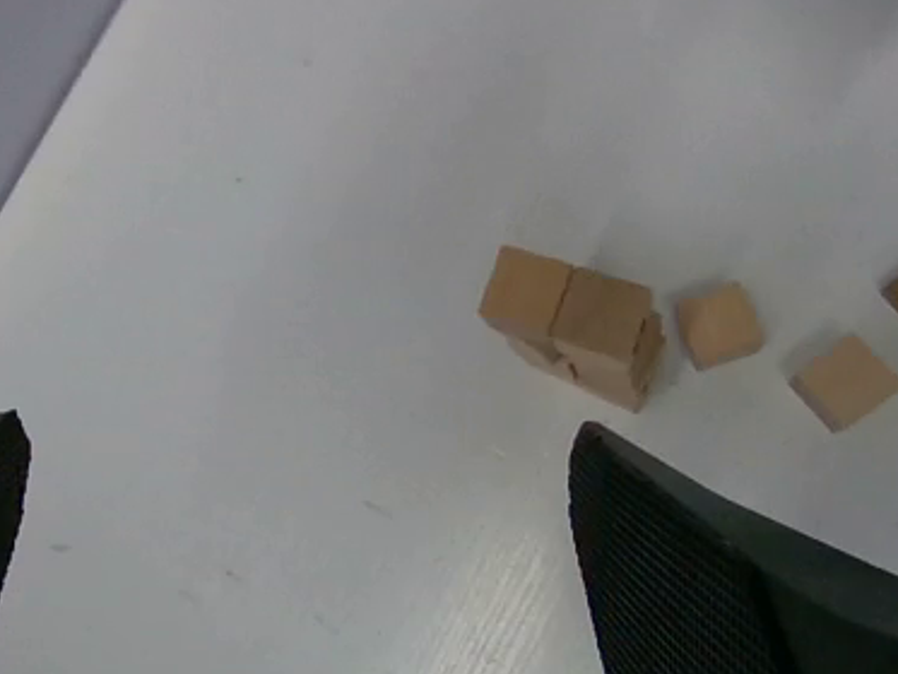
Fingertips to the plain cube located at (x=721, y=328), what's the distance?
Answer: 33.1 centimeters
